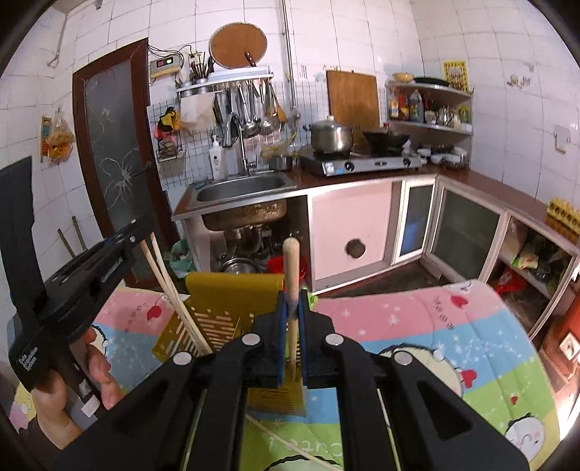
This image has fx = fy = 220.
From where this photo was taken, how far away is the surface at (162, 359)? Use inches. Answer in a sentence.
Its depth is about 7.0 inches.
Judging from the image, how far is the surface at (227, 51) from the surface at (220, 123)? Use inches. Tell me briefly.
Somewhere around 20.1 inches.
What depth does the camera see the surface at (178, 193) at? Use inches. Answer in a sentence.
Its depth is about 52.8 inches.
